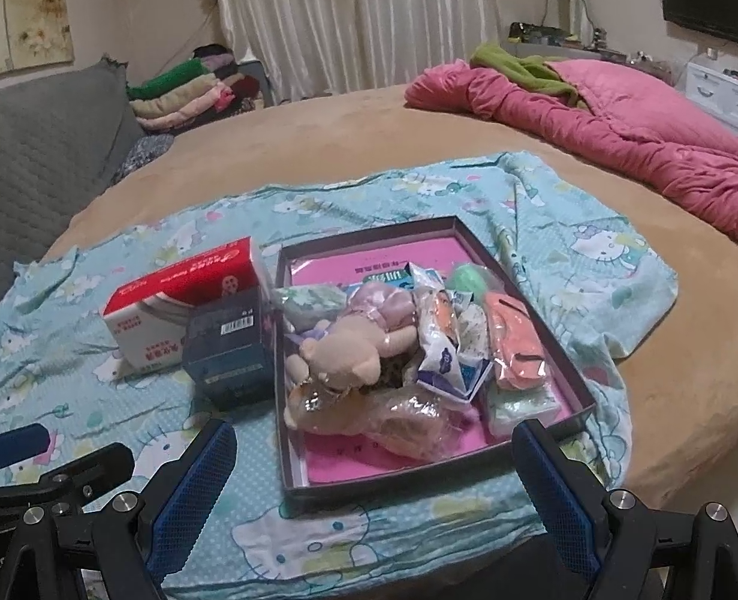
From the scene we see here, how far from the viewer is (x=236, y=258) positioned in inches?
13.31

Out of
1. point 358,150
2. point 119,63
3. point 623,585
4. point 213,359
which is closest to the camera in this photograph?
point 623,585

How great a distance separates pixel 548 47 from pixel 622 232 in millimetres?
2724

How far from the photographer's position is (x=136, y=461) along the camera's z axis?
0.868ft

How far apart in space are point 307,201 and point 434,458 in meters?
0.50

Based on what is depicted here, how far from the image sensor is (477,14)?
2355mm

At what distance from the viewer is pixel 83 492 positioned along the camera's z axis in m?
0.10

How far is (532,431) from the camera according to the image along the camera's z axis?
10.3 cm

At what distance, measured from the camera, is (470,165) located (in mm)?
678

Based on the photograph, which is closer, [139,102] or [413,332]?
[413,332]

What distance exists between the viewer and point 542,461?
8.9cm

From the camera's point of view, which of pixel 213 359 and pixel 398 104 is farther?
pixel 398 104

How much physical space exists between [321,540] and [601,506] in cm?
20.2

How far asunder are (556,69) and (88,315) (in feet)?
4.55

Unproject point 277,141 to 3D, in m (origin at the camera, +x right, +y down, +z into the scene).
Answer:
(-0.273, -0.473, 1.012)

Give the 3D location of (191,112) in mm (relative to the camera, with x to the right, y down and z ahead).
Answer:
(-938, -1002, 1620)

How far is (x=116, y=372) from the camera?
0.36 m

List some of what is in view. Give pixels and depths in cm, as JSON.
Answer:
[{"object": "crinkly packets", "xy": [447, 356], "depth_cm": 24.5}, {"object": "cartoon sheet", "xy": [582, 245], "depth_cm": 41.8}, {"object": "teddy bear", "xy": [348, 350], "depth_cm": 23.7}]
